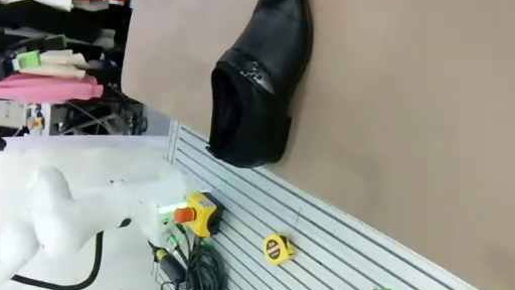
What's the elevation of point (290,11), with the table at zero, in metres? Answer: Approx. 0.030 m
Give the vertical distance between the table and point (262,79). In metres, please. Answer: Approx. 0.064 m
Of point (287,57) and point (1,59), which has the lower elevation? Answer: Point (287,57)
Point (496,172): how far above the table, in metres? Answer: Approx. 0.000 m
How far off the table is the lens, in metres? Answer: Approx. 0.360 m
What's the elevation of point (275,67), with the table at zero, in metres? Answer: Approx. 0.048 m
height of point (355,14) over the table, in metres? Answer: Approx. 0.000 m
